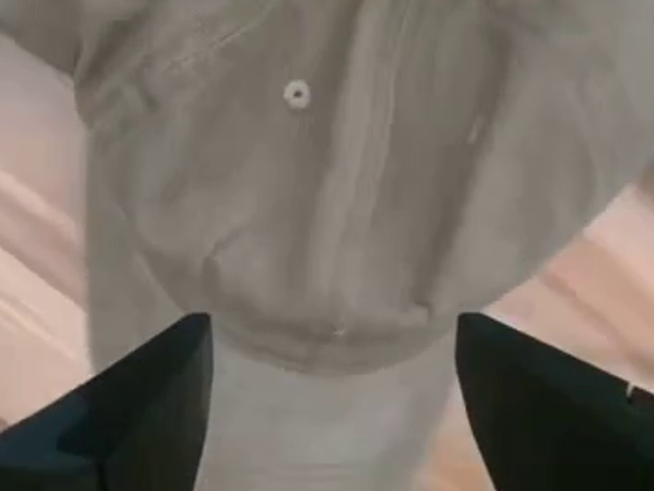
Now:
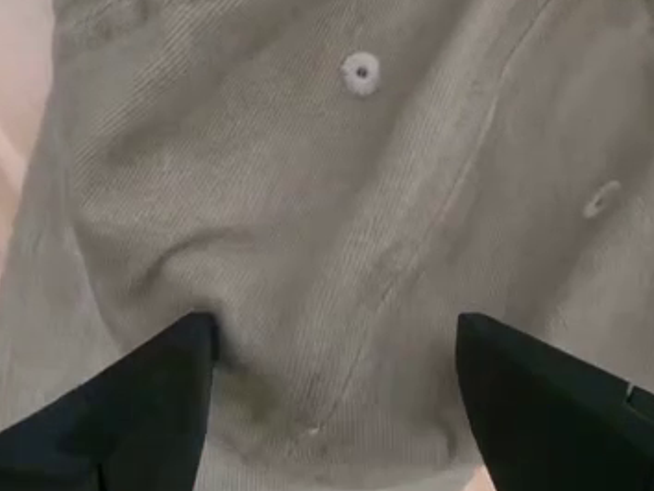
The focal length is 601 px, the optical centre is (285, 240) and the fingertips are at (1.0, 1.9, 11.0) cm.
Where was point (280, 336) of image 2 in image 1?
[296, 288]
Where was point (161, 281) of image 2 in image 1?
[213, 272]
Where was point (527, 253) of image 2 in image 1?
[433, 178]
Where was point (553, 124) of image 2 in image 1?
[427, 92]
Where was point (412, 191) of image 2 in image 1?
[356, 162]
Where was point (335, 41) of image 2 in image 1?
[274, 80]
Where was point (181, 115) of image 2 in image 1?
[194, 163]
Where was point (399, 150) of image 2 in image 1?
[340, 138]
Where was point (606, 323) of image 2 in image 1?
[500, 205]
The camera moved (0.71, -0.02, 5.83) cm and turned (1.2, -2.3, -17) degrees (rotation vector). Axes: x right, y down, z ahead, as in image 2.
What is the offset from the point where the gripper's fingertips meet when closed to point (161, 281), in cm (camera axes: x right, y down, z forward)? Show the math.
Same point in image 1: (213, 272)
Lens distortion: small
Without the rotation = (213, 272) rotated by (-1.2, 2.3, 17) degrees = (229, 265)
Shift in x = 229 − 161 = 68 px
Pixels from centre = 229 − 285 = -56 px
Depth = (focal length × move right − pixels from centre × move ahead) ÷ shift = (601 × 0.71 − (-56) × 5.83) ÷ 68 = (426.71 − (-326.48)) ÷ 68 = 753.19 ÷ 68 = 11.1 cm
Right of the camera = (x − centre x) × depth ÷ focal length = (161 − 285) × 11.1 ÷ 601 = -2.3 cm
Down from the camera = (y − centre y) × depth ÷ focal length = (281 − 240) × 11.1 ÷ 601 = 0.8 cm
From the fingertips = (right, down, depth) − fingertips = (-2.3, 0.8, 11.1) − (1.0, 1.9, 11.0) = (-3.3, -1.1, 0.1) cm
Between the fingers? maybe
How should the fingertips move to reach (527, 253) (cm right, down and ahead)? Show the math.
Same point in image 1: (433, 178)
Lens distortion: small
Without the rotation = (433, 178) rotated by (-1.2, 2.3, 17) degrees = (468, 240)
Shift in x = 468 − 527 = -59 px
Pixels from centre = 468 − 285 = 183 px
Depth = (focal length × move right − pixels from centre × move ahead) ÷ shift = (601 × 0.71 − 183 × 5.83) ÷ (-59) = (426.71 − 1066.89) ÷ (-59) = -640.18 ÷ (-59) = 10.9 cm
Right of the camera = (x − centre x) × depth ÷ focal length = (527 − 285) × 10.9 ÷ 601 = 4.4 cm
Down from the camera = (y − centre y) × depth ÷ focal length = (253 − 240) × 10.9 ÷ 601 = 0.2 cm
From the fingertips = (right, down, depth) − fingertips = (4.4, 0.2, 10.9) − (1.0, 1.9, 11.0) = (3.4, -1.7, -0.1) cm
Between the fingers? maybe
